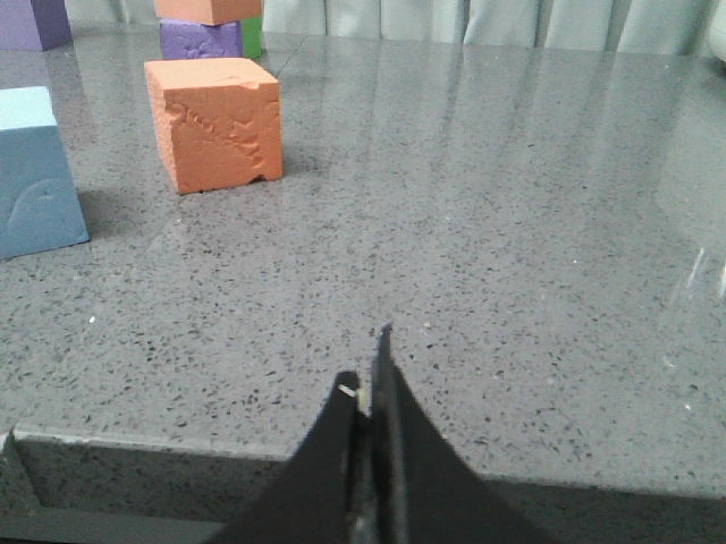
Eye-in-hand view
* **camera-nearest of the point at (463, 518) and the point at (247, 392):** point at (463, 518)
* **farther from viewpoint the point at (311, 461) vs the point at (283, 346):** point at (283, 346)
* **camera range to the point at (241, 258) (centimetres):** 27
